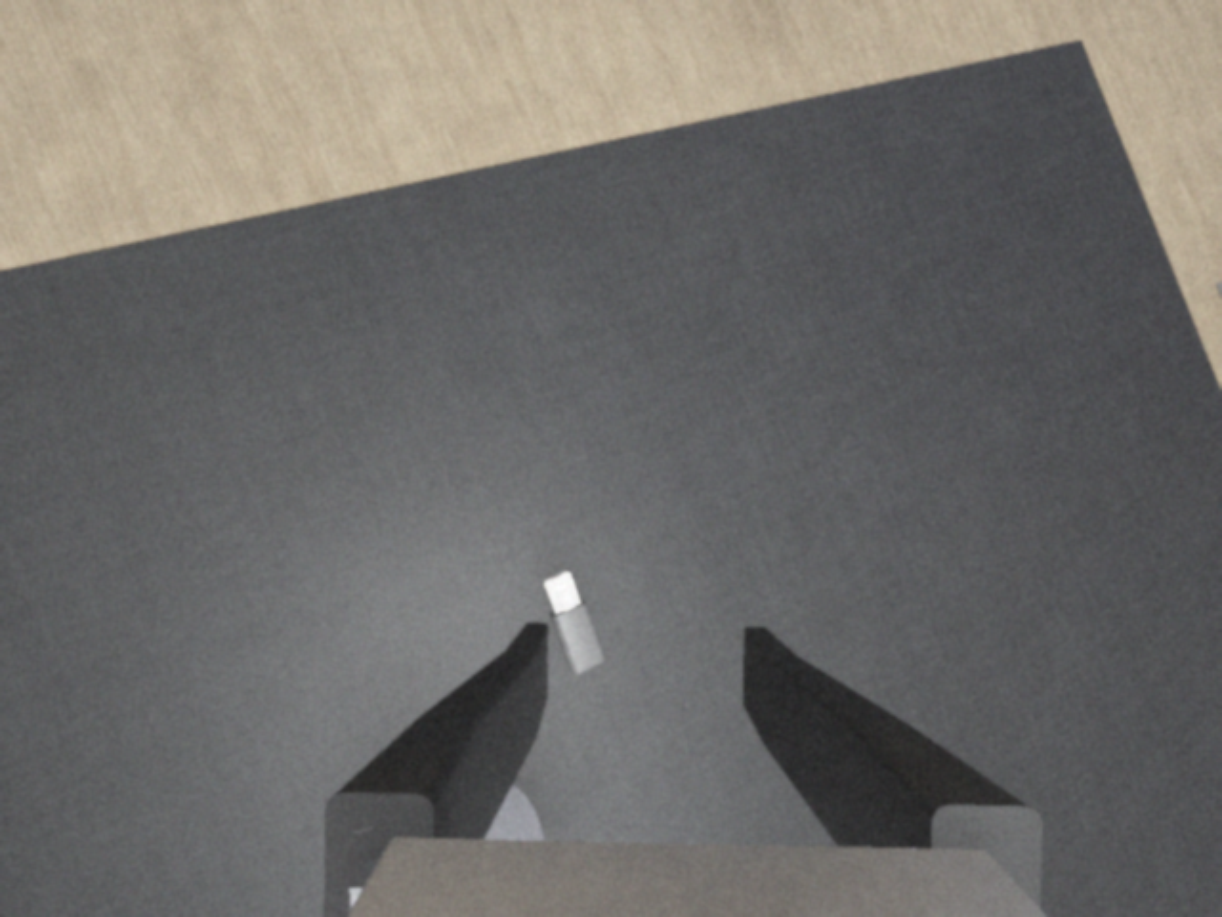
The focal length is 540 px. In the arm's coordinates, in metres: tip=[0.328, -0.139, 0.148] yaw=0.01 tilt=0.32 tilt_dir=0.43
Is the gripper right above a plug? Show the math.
Plug: pixel (573, 625)
Where the gripper would land: (577, 614)
Error right in the image ≈ -0.002 m
Error up in the image ≈ -0.004 m
Image right, in the arm's axes = (cos(yaw), sin(yaw)) = (cos(0.01), sin(0.01)) = (1.000, 0.010)
Image up, in the arm's axes = (-sin(yaw), cos(yaw)) = (-0.010, 1.000)
Move = error right * image right + error up * image up = -0.002 * (1.000, 0.010) + (-0.004) * (-0.010, 1.000) = (-0.002, -0.004) m
Goal = tip + move = (0.328, -0.139) + (-0.002, -0.004) = (0.326, -0.143) m
Distance to move = sqrt((-0.002)^2 + (-0.004)^2) = 0.004 m
Lined up (within 0.02 m)? 0.004 < 0.02, so yes
